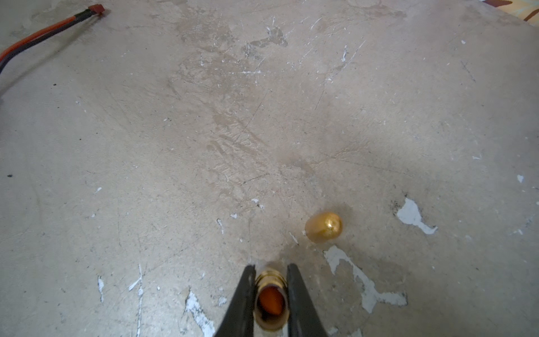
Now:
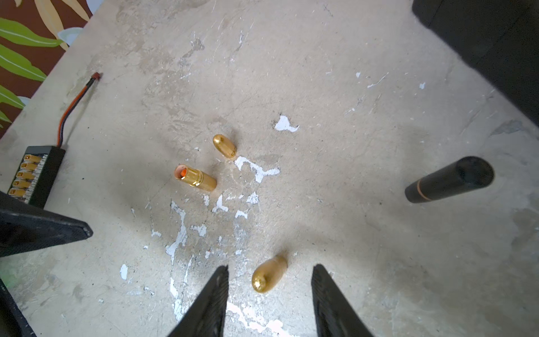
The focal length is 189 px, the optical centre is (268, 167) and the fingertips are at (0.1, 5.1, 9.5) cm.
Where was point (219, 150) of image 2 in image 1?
[319, 232]
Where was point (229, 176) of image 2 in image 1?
[312, 278]
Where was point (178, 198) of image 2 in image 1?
[205, 291]
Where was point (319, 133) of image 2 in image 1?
[471, 254]
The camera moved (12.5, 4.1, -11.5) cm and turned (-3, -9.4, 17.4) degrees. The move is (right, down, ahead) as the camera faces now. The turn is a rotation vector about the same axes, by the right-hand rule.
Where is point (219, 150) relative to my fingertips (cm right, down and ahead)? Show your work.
Match in image 1: (319, 232)
Lens distortion: small
With the camera's turn undone = (319, 232) rotated by (3, 9.4, -17.4) degrees = (370, 201)
Disparity in x = 370 - 219 = 151 px
Pixels from centre = 370 - 268 = 102 px
Depth = (focal length * move right - pixels from centre * move ahead) / disparity = (189 * 12.5 - 102 * (-11.5)) / 151 = (2362.5 - (-1173)) / 151 = 3535.5 / 151 = 23.4 cm
Right of the camera = (x - centre x) * depth / focal length = (219 - 268) * 23.4 / 189 = -6.1 cm
Down from the camera = (y - centre y) * depth / focal length = (150 - 167) * 23.4 / 189 = -2.1 cm
Offset = (right, down, depth) - fingertips = (-6.1, -2.1, 23.4) - (0.1, 5.1, 9.5) = (-6.2, -7.2, 13.9) cm
Would the fingertips close on that exact spot? no
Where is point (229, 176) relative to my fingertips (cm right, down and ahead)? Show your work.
Match in image 1: (312, 278)
Lens distortion: small
With the camera's turn undone = (312, 278) rotated by (3, 9.4, -17.4) degrees = (376, 249)
Disparity in x = 376 - 229 = 147 px
Pixels from centre = 376 - 268 = 108 px
Depth = (focal length * move right - pixels from centre * move ahead) / disparity = (189 * 12.5 - 108 * (-11.5)) / 147 = (2362.5 - (-1242)) / 147 = 3604.5 / 147 = 24.5 cm
Right of the camera ≈ -5.0 cm
Down from the camera ≈ 1.0 cm
Offset = (right, down, depth) - fingertips = (-5.0, 1.0, 24.5) - (0.1, 5.1, 9.5) = (-5.1, -4.1, 15.0) cm
Would the fingertips close on that exact spot? no
